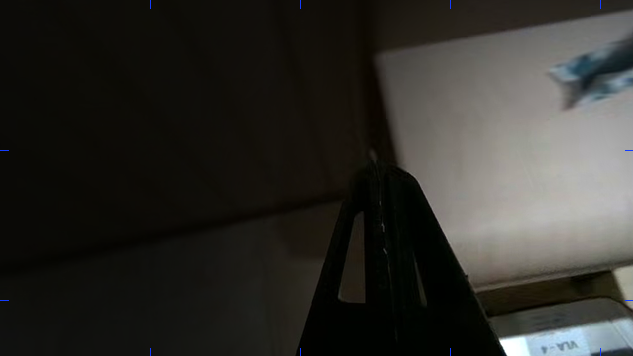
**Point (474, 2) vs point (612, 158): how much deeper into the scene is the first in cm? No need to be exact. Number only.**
8

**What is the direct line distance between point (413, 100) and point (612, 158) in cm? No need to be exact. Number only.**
16

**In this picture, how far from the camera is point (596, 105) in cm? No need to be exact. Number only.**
32

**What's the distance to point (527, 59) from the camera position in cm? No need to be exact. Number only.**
35

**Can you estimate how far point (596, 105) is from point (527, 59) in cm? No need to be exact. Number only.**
7

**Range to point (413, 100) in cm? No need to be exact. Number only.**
36

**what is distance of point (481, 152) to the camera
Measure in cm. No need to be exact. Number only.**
33

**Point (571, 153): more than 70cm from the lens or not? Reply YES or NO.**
NO.

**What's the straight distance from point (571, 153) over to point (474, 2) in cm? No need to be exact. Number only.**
17

